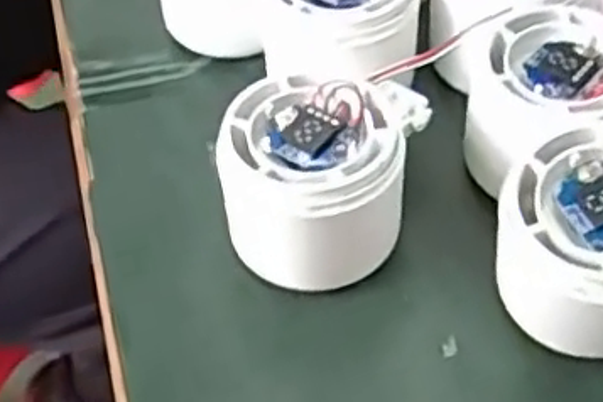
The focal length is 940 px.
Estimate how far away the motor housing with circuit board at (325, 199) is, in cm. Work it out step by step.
Endpoints: (307, 77), (307, 292)
Real size ≈ 7.1 cm
Size in the image = 292 − 77 = 215 px
Depth = focal length × real size ÷ size in the image = 940 × 7.1 ÷ 215 = 31.0 cm
